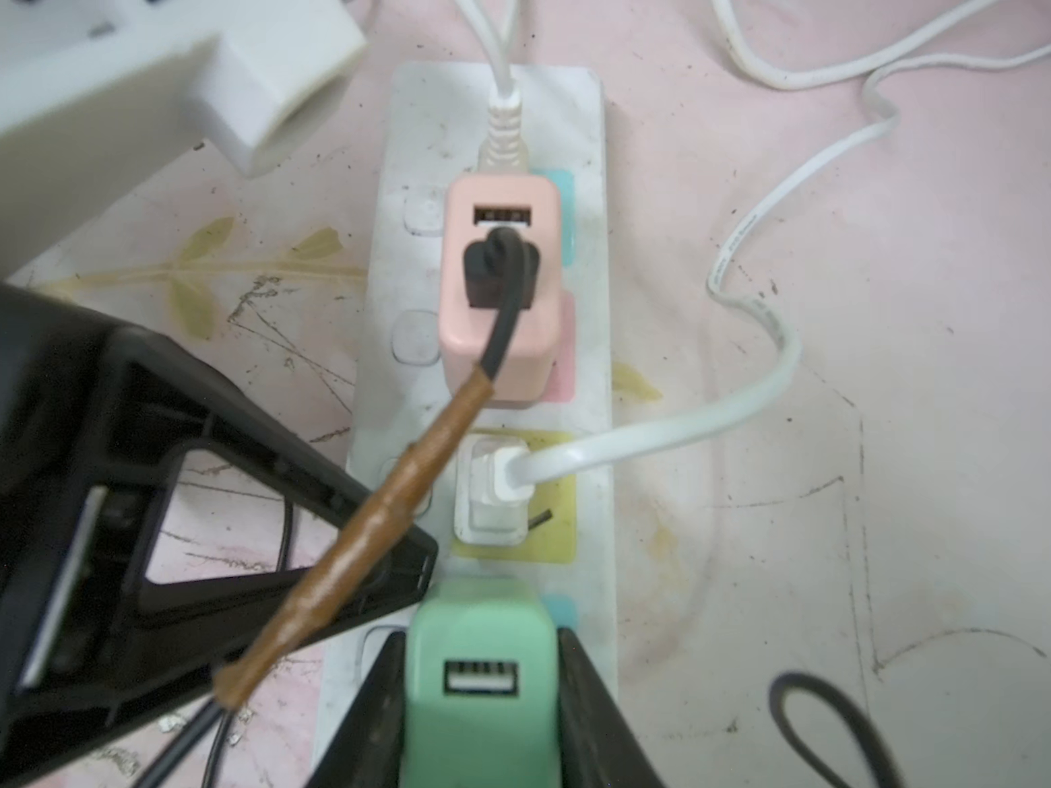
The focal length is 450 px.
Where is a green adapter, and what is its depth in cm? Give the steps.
Pixel: (479, 759)
Edges: (406, 693), (557, 693)
Apparent size = 557 - 406 = 151 px
Real size: about 2.5 cm
Distance from the camera = focal length * real size / apparent size = 450 * 2.5 / 151 = 7.5 cm
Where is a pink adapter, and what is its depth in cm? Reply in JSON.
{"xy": [488, 200], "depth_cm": 10.3}
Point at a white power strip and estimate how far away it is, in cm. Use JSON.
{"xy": [438, 93], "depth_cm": 16.4}
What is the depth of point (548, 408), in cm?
13.5
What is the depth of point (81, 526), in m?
0.069
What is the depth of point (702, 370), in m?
0.168
